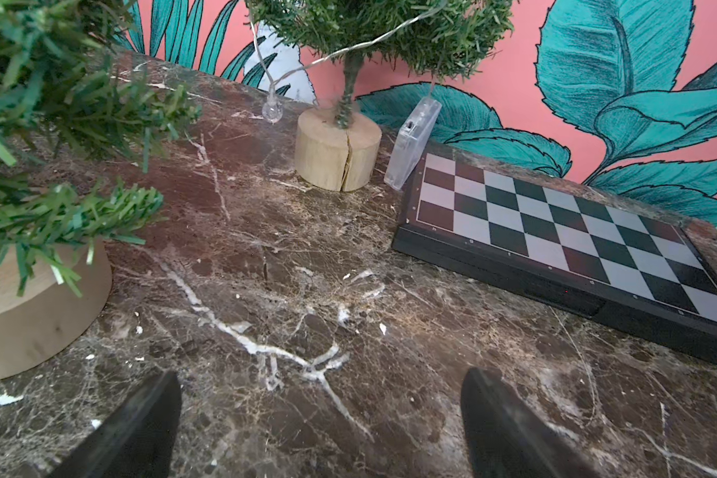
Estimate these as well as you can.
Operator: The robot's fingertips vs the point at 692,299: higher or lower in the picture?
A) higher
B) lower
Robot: B) lower
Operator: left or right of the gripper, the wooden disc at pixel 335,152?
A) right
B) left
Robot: A) right
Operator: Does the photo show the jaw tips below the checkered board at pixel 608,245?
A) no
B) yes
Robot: B) yes
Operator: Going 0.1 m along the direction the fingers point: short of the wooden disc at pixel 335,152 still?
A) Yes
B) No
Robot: A) Yes
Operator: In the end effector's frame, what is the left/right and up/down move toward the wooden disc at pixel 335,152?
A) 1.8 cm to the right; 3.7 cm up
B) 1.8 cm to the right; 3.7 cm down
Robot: B) 1.8 cm to the right; 3.7 cm down
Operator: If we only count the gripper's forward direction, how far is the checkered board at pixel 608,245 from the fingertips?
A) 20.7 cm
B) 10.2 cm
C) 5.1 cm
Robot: A) 20.7 cm
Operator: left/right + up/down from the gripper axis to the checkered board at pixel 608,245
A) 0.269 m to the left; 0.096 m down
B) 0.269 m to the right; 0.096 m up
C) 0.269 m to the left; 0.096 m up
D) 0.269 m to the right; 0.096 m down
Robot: D) 0.269 m to the right; 0.096 m down
